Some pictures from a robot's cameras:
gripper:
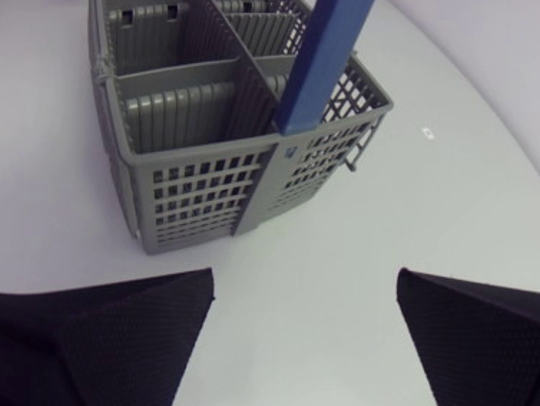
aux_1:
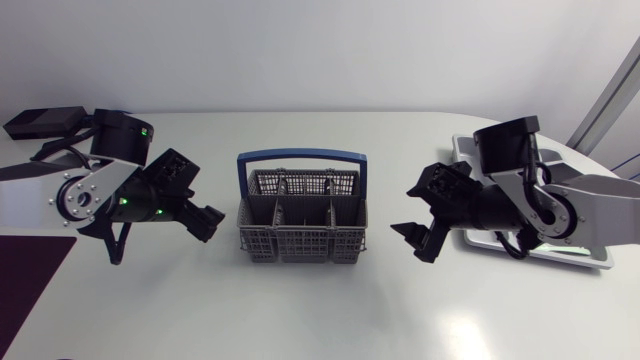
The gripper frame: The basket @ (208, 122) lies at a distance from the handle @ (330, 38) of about 10.7 cm.
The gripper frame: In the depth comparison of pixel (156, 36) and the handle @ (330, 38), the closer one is the handle @ (330, 38).
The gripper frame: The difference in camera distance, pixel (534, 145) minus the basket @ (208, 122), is 26.7 cm.
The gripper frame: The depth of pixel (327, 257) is 25.2 cm.
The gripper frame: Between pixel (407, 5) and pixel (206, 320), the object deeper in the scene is pixel (407, 5).
